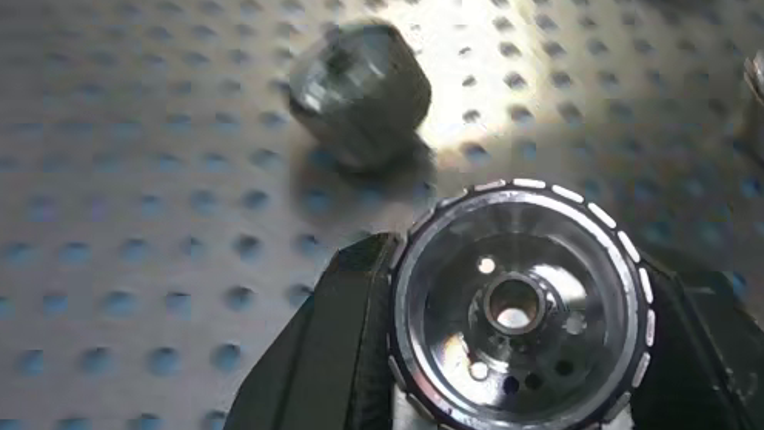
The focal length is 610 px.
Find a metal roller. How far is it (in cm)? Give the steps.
Location: (524, 319)
Opposite edges: (394, 288), (652, 340)
Size in pixels = sqrt((652 - 394)**2 + (340 - 288)**2) = 263 px
Physical size ~ 3.9 cm
Distance from the camera = focal length * physical size / size in pixels = 610 * 3.9 / 263 = 9.0 cm
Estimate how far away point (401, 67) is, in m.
0.158
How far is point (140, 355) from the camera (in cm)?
14.0
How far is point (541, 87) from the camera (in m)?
0.194
